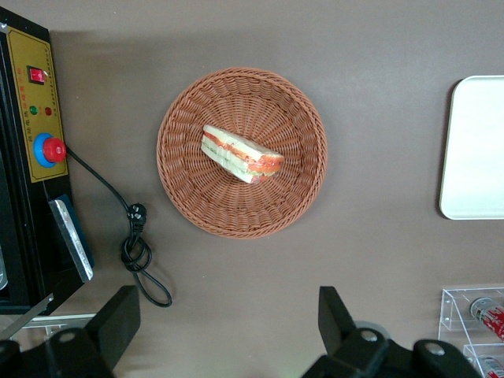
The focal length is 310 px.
gap fingertips the basket near (242, 206) (cm):
42.3
